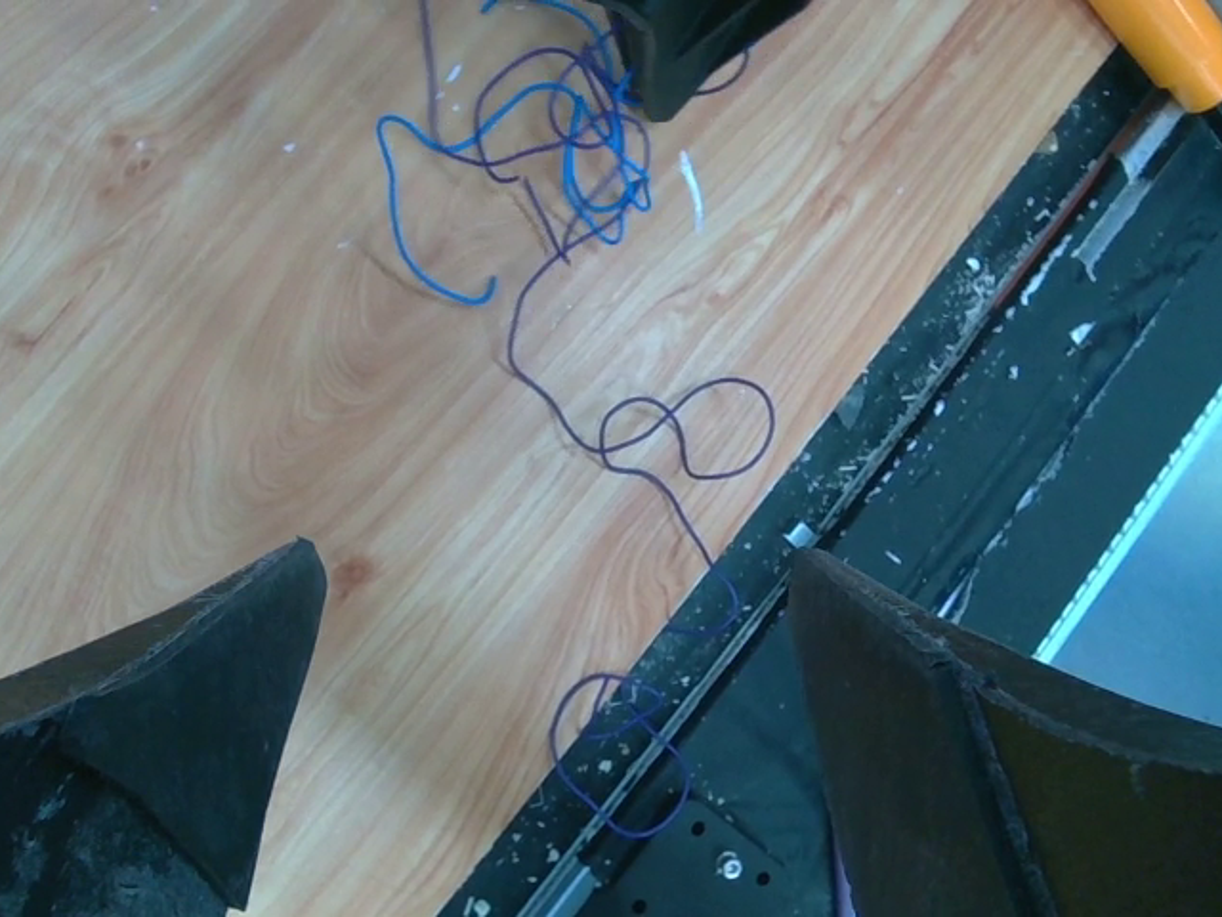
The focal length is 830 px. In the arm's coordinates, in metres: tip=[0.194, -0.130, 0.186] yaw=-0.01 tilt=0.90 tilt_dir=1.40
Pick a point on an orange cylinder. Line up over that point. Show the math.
Orange cylinder: pixel (1177, 62)
Spot straight below the gripper: (459, 505)
Error right in the picture ≈ 0.326 m
Error up in the picture ≈ 0.207 m
Picture right, in the arm's axes = (cos(yaw), sin(yaw)) = (cos(-0.01), sin(-0.01)) = (1.000, -0.010)
Picture up, in the arm's axes = (-sin(yaw), cos(yaw)) = (0.010, 1.000)
Move = error right * picture right + error up * picture up = 0.326 * (1.000, -0.010) + 0.207 * (0.010, 1.000) = (0.328, 0.204) m
Goal = tip + move = (0.194, -0.130) + (0.328, 0.204) = (0.522, 0.074) m
Distance to move = sqrt(0.328^2 + 0.204^2) = 0.386 m
Lined up to begin with (within 0.02 m)? 0.386 >= 0.02, so no
